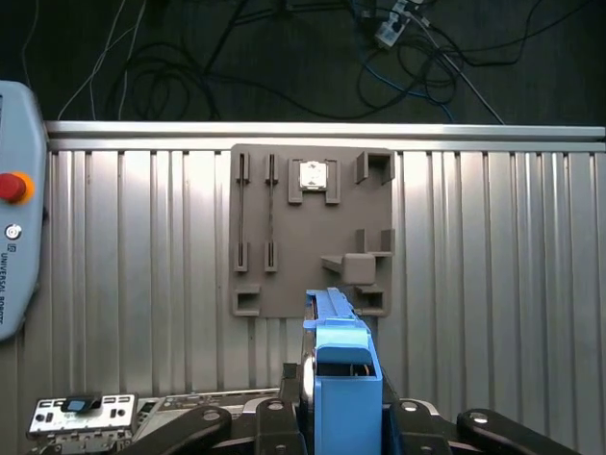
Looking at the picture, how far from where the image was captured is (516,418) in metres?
0.496

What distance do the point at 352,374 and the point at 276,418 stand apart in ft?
0.096

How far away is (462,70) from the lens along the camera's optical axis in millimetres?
1334

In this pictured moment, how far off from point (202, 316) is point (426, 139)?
36.8 centimetres

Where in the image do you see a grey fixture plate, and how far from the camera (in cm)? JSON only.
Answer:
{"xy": [286, 229], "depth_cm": 47.5}

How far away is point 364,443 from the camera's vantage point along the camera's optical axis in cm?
11.0

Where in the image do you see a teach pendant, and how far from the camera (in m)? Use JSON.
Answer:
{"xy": [11, 247], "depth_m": 0.425}

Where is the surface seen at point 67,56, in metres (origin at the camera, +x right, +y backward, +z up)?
(-0.772, -1.248, 0.562)

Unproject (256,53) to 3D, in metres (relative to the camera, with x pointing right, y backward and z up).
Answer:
(-0.158, -1.289, 0.587)

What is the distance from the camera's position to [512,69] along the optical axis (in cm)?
134.4

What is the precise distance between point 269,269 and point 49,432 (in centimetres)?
25.6

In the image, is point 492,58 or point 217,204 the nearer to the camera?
point 217,204

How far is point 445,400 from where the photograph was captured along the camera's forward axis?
1.610ft

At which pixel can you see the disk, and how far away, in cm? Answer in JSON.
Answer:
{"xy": [341, 383], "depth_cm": 11.2}

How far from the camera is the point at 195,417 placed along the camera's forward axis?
0.340 ft

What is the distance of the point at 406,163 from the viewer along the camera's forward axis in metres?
0.500

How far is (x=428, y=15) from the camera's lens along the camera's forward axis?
1.331 m

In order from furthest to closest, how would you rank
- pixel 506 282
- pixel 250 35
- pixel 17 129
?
1. pixel 250 35
2. pixel 506 282
3. pixel 17 129

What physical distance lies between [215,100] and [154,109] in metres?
0.204

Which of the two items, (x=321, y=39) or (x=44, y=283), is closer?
(x=44, y=283)
